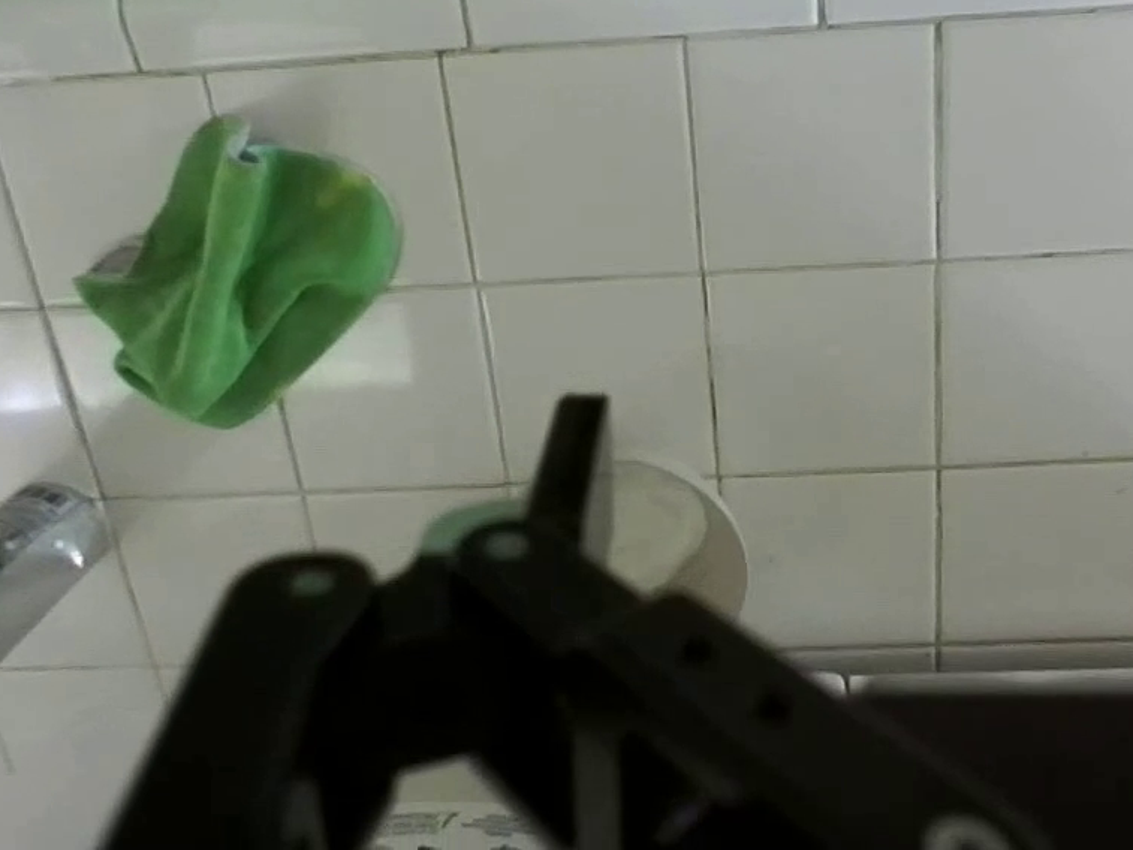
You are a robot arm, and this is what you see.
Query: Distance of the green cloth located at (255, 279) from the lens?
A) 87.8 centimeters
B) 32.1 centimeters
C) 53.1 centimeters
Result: C)
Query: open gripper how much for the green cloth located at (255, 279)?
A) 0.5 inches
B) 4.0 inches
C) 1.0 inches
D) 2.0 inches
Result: B)
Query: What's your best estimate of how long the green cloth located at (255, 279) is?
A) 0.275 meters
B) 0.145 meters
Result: B)
